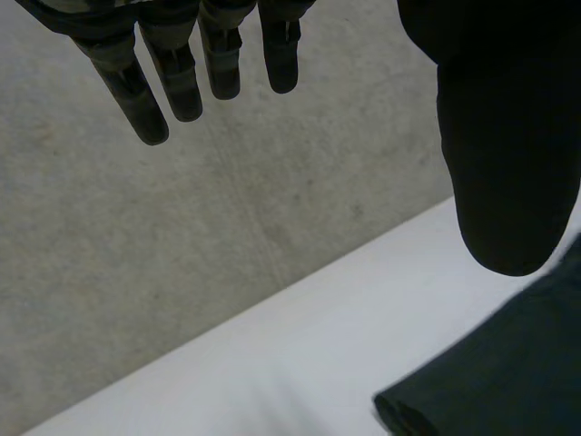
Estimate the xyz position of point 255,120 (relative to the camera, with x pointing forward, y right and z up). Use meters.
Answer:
(0.667, -0.067, 0.189)

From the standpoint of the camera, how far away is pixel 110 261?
1.930 feet

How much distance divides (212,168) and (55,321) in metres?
0.35

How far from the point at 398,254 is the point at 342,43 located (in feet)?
1.45

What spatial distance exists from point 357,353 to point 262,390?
119 millimetres

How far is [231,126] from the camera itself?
0.65 m

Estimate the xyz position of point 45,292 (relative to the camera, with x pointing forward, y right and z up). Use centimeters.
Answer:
(55.7, -38.7, -11.3)

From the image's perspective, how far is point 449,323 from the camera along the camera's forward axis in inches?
16.91

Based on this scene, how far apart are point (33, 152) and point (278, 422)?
1.734 feet

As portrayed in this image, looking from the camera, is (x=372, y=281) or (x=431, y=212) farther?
(x=431, y=212)

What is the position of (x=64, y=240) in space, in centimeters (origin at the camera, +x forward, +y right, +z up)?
(56.3, -36.2, -3.1)

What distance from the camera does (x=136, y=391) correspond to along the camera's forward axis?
52.9 centimetres

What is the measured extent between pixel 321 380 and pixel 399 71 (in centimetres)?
66.4

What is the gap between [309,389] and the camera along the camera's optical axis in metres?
0.39

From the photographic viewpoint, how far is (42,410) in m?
0.56

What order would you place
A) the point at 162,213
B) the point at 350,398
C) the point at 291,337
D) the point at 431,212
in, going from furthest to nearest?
the point at 431,212 > the point at 162,213 > the point at 291,337 > the point at 350,398

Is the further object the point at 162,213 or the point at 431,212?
the point at 431,212

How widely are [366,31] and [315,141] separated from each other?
0.26 m

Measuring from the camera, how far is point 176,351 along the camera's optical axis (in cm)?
61.4

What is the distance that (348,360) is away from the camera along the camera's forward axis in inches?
16.42

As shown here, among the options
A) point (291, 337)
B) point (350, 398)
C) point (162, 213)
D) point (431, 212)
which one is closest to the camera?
point (350, 398)

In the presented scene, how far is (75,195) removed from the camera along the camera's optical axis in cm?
56.7

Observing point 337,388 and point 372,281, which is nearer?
point 337,388
